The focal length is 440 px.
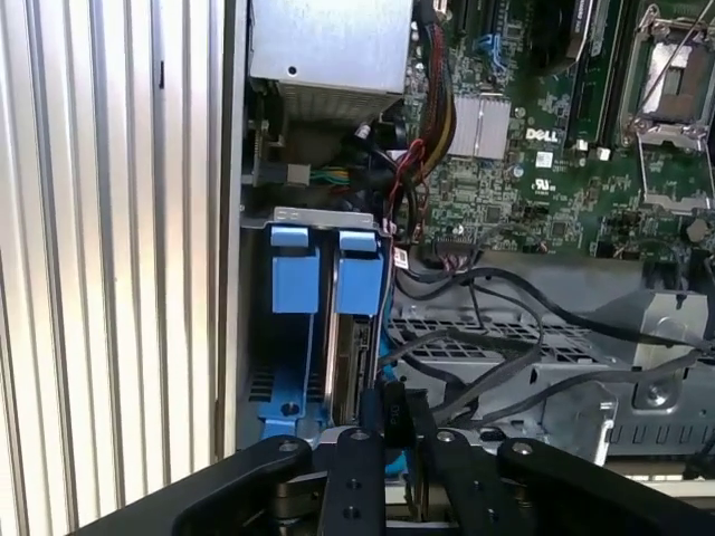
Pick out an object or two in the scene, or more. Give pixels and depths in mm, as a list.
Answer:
- grey drive cage [570, 415]: 270 mm
- small black plug [394, 415]: 134 mm
- motherboard [536, 145]: 340 mm

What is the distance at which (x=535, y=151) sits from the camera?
0.341 m

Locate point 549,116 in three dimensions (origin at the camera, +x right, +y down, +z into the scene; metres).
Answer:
(0.147, -0.120, 0.336)

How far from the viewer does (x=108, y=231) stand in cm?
32.9

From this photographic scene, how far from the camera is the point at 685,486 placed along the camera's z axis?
24.3cm

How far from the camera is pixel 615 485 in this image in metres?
0.081

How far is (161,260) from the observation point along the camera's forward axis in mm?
340

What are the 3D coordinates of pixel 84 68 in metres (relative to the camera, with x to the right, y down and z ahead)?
(-0.190, -0.144, 0.305)

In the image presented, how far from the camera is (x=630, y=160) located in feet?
1.159

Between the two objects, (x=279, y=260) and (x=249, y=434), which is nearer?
(x=279, y=260)

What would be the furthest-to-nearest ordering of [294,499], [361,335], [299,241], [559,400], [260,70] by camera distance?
[559,400] > [361,335] > [299,241] > [260,70] > [294,499]

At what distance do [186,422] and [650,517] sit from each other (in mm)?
360

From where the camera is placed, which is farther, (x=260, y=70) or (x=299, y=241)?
(x=299, y=241)

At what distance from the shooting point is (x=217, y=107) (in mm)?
327

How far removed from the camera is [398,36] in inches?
6.88

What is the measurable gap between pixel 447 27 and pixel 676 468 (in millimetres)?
354

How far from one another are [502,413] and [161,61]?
339 mm

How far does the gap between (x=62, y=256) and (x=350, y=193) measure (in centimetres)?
22.5
